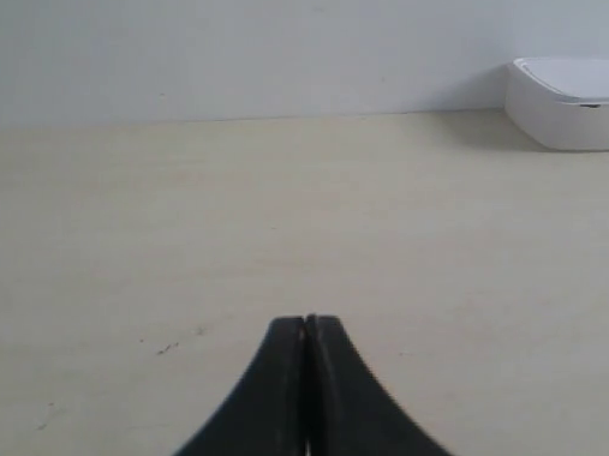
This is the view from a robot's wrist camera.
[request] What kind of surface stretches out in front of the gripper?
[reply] A pale, wood-toned flat surface
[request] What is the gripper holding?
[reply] Nothing
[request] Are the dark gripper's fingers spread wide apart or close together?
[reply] Close together
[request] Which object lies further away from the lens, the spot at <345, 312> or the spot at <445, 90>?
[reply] the spot at <445, 90>
